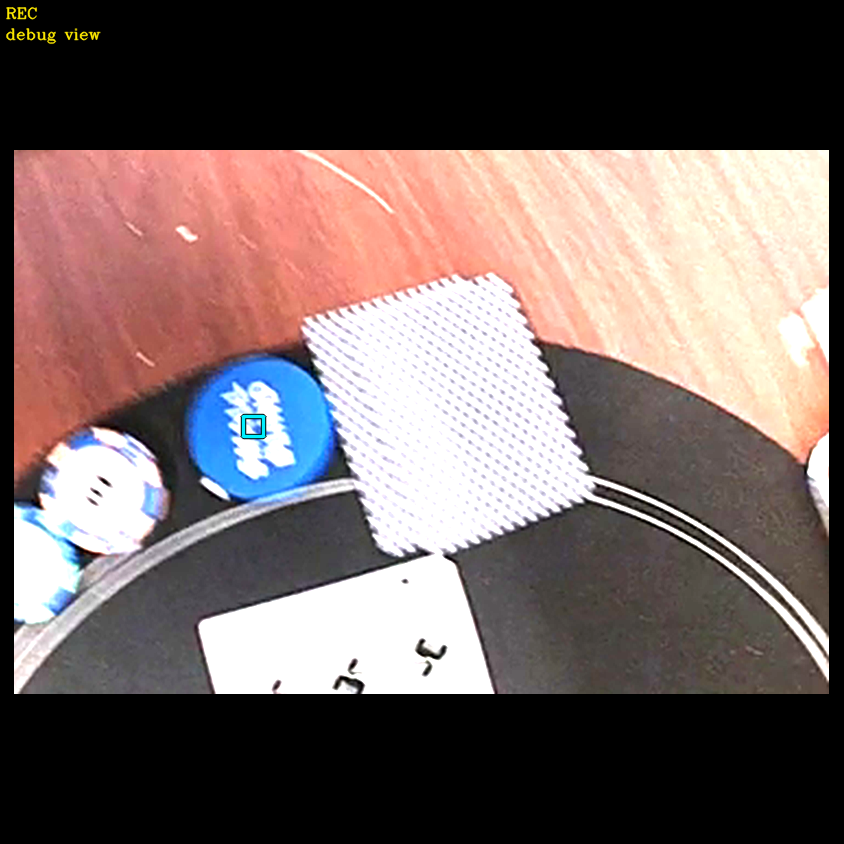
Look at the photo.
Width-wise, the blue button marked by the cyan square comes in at 4.9 cm.
